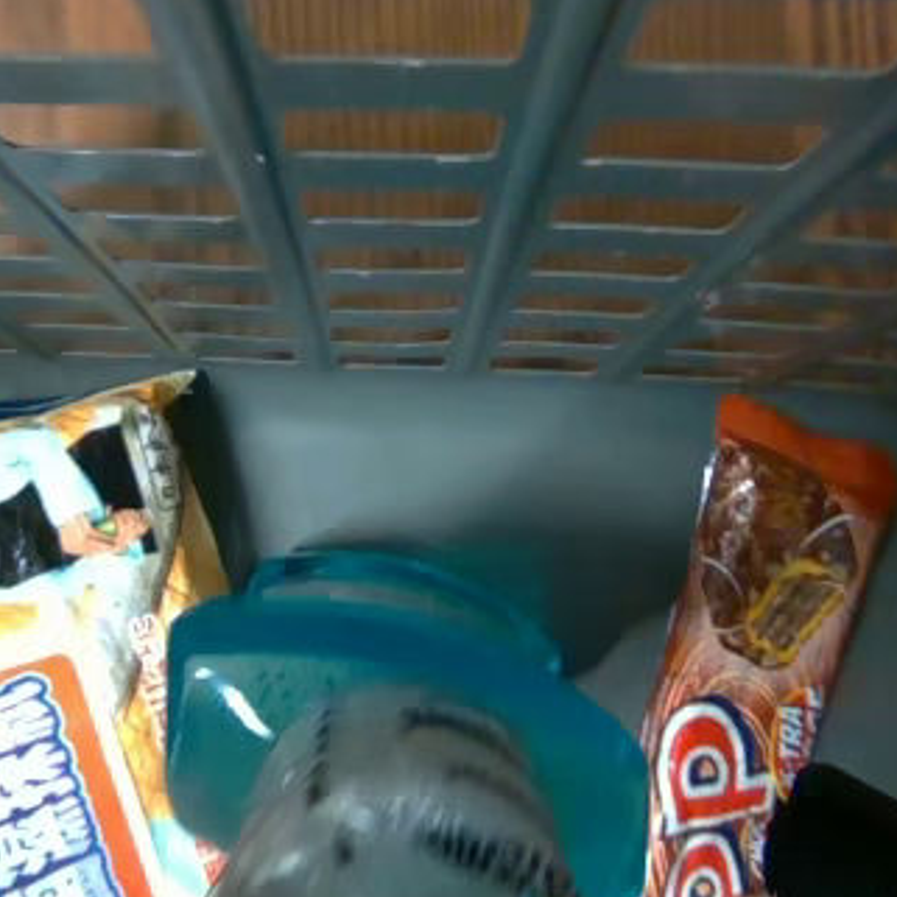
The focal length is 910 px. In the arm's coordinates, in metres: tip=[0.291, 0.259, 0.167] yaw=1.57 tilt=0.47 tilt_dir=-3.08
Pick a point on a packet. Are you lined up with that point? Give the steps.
Packet: pixel (806, 490)
Spot straight below the gripper: (326, 816)
Offset right in the picture ≈ 0.112 m
Offset up in the picture ≈ 0.037 m
Picture right, in the arm's axes = (cos(yaw), sin(yaw)) = (cos(1.57), sin(1.57)) = (0.001, 1.000)
Picture up, in the arm's axes = (-sin(yaw), cos(yaw)) = (-1.000, 0.001)
Move = offset right × picture right + offset up × picture up = 0.112 × (0.001, 1.000) + 0.037 × (-1.000, 0.001) = (-0.037, 0.112) m
New position = tip + move = (0.291, 0.259) + (-0.037, 0.112) = (0.254, 0.371) m
Length of the move = √((-0.037)² + 0.112²) = 0.118 m
Lined up (within 0.02 m)? 0.118 ≥ 0.02, so no
